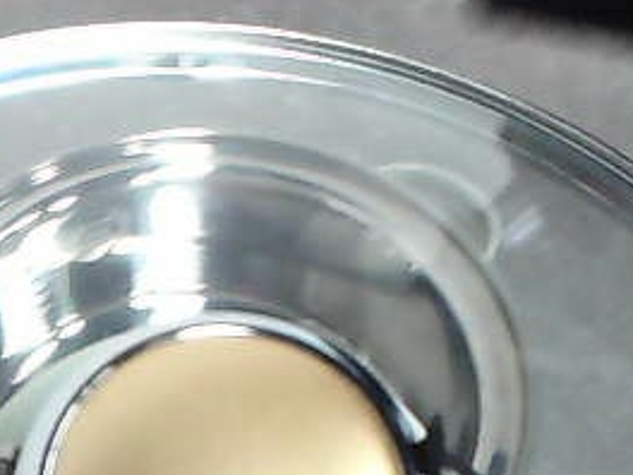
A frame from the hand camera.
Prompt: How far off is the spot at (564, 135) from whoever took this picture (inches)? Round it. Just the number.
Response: 8

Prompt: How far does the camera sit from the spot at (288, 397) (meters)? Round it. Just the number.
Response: 0.11

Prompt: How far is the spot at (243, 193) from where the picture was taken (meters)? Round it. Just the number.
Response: 0.19

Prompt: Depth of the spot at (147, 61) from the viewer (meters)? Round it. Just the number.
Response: 0.20

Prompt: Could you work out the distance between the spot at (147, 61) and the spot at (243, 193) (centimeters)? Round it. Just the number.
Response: 3

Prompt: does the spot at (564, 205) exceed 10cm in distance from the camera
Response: yes

